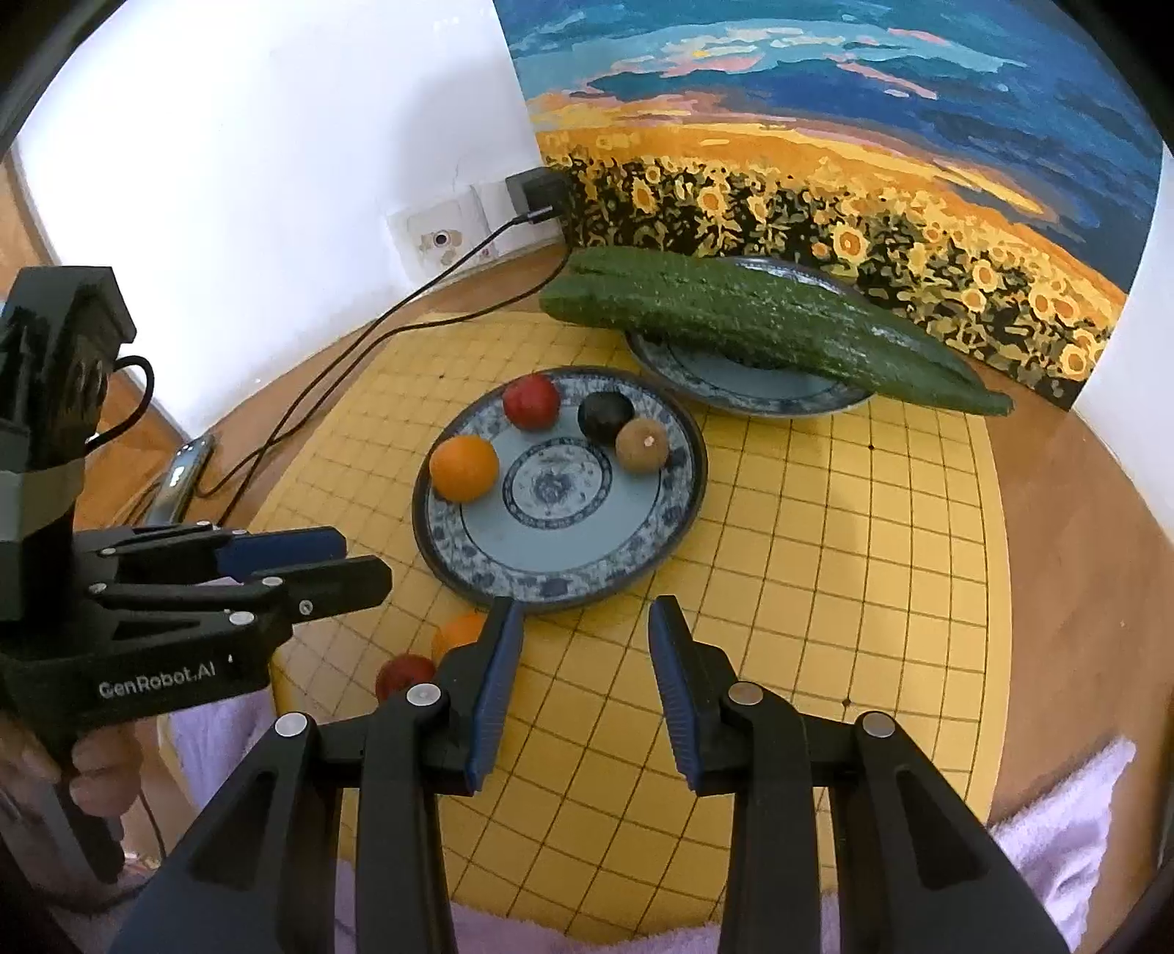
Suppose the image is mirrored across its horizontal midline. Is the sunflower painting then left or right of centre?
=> right
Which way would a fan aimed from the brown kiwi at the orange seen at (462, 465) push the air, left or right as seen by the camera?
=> left
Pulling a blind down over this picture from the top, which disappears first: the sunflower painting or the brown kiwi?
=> the sunflower painting
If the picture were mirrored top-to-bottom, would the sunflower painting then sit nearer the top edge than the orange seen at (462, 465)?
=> no
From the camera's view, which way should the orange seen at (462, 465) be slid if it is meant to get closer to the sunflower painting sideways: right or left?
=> right
